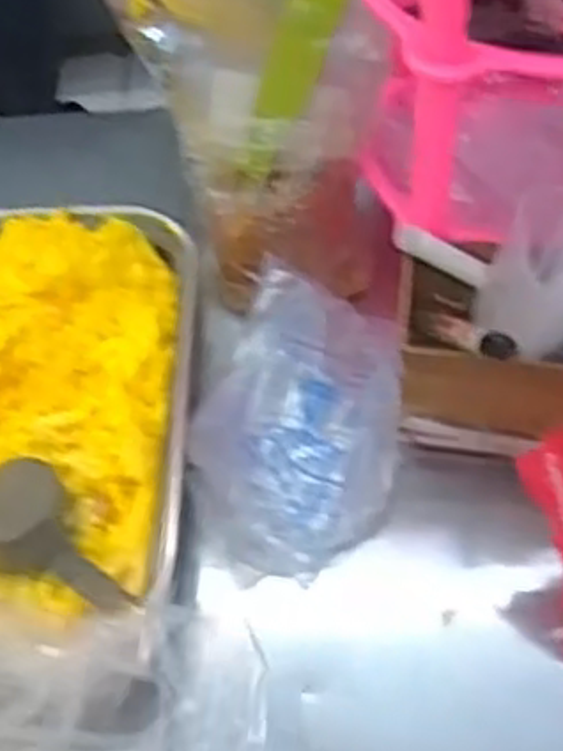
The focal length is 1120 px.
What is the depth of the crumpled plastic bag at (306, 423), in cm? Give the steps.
Edges: (296, 273), (296, 579)
Actual size ~ 17.6 cm
Apparent size = 579 - 273 = 306 px
Depth = focal length * actual size / apparent size = 1120 * 17.6 / 306 = 64.4 cm
